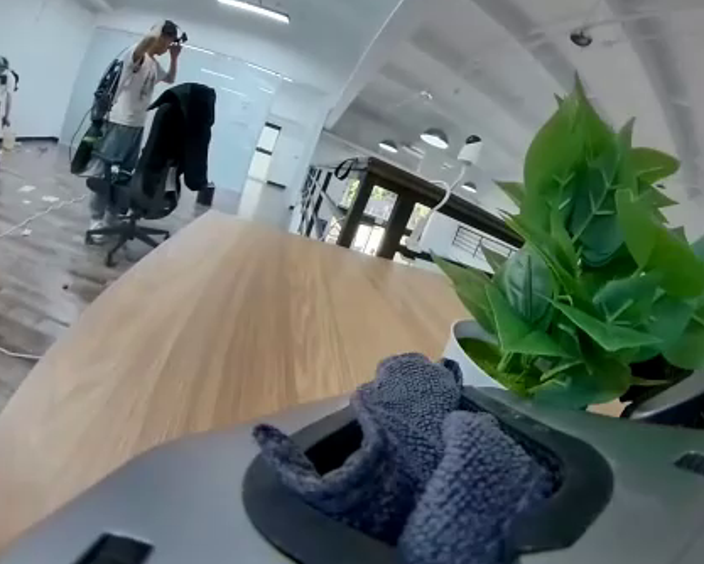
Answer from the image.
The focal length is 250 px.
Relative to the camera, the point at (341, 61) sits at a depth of 12 ft.
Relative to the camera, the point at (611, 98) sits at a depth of 6 ft.
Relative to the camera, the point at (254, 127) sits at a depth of 14 ft.
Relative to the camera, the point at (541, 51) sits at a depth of 6 ft.
